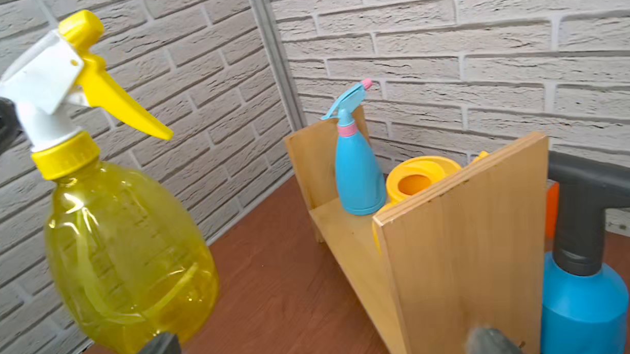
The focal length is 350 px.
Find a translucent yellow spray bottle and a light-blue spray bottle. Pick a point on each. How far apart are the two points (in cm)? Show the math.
Translucent yellow spray bottle: pixel (132, 269), depth ≈ 20.3 cm
Light-blue spray bottle: pixel (361, 186), depth ≈ 57.5 cm
Gap in the image plane ≈ 17.0 cm
Depth gap = 57.5 - 20.3 = 37.2 cm
Distance = √(gap in the image plane² + depth gap²) = √(17.0² + 37.2²) = 40.9 cm
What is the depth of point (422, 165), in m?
0.461
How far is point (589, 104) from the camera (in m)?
0.500
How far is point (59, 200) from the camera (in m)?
0.198
